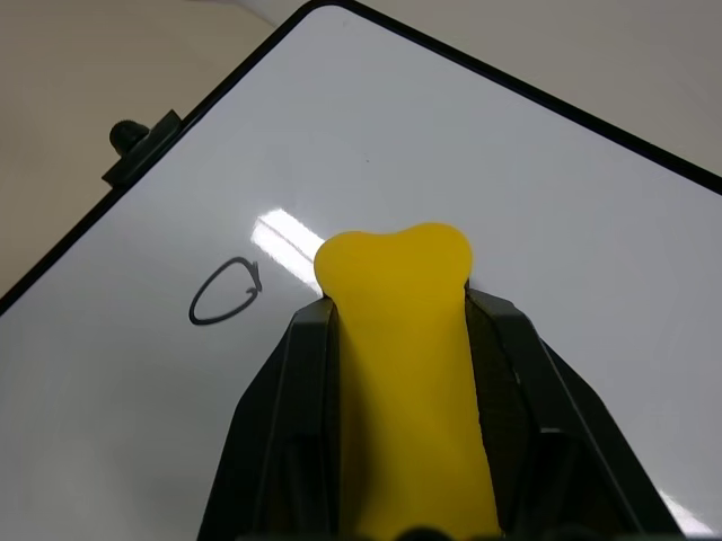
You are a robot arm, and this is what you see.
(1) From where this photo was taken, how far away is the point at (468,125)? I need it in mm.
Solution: The camera is 123 mm from the point at (468,125).
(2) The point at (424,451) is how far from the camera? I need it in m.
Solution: Maybe 0.085 m.
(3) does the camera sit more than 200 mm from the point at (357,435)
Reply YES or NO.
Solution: NO
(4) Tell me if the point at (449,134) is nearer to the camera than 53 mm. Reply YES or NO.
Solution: NO
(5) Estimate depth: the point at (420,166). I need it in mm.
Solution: About 121 mm from the camera.
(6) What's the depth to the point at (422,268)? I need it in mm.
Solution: Close to 100 mm.
